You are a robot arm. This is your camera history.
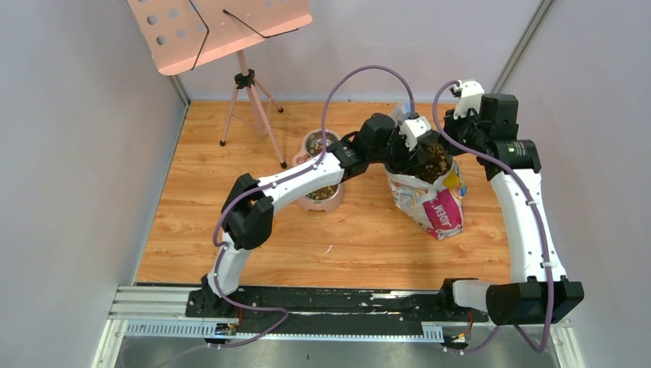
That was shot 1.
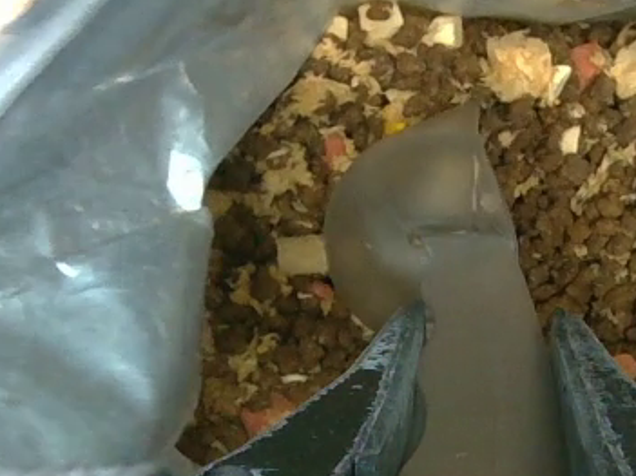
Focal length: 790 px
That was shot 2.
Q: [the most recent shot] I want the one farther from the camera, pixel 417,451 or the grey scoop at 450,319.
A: the grey scoop at 450,319
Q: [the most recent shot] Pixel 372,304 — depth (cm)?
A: 17.7 centimeters
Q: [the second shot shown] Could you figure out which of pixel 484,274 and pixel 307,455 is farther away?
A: pixel 484,274
